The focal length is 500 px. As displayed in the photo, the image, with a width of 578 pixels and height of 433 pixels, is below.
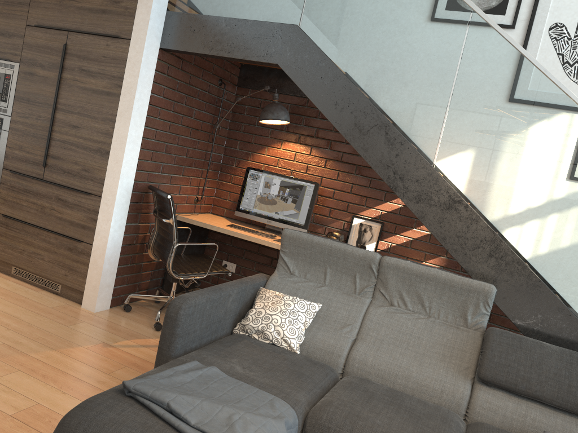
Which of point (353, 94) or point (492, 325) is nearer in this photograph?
point (353, 94)

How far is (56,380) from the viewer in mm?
2638

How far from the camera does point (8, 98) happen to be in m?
4.02

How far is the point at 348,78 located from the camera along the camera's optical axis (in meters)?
3.13

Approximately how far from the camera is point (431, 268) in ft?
9.21

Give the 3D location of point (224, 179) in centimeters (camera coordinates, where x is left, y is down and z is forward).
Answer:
(62, -36, 483)

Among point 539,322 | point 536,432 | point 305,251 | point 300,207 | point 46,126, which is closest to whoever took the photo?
point 536,432

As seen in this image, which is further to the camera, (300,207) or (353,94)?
(300,207)

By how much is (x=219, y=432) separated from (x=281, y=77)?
3530mm

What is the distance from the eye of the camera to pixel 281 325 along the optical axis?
273cm

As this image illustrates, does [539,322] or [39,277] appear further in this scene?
[39,277]

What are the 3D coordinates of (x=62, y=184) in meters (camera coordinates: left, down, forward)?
(1.72, -0.24, 3.81)

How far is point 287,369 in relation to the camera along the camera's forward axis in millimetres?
2412

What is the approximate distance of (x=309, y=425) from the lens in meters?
2.06

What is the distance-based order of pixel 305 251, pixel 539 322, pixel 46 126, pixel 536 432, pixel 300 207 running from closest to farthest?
1. pixel 536 432
2. pixel 539 322
3. pixel 305 251
4. pixel 46 126
5. pixel 300 207

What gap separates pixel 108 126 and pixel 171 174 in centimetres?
71

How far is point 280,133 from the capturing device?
4609 mm

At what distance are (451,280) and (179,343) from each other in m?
1.49

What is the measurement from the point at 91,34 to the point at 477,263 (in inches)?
123

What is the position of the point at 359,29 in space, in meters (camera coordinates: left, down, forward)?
(-0.44, -1.18, 3.14)

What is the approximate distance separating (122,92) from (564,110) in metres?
2.85

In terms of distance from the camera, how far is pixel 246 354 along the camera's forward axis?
248 centimetres

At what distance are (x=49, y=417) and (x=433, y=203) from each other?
7.49ft
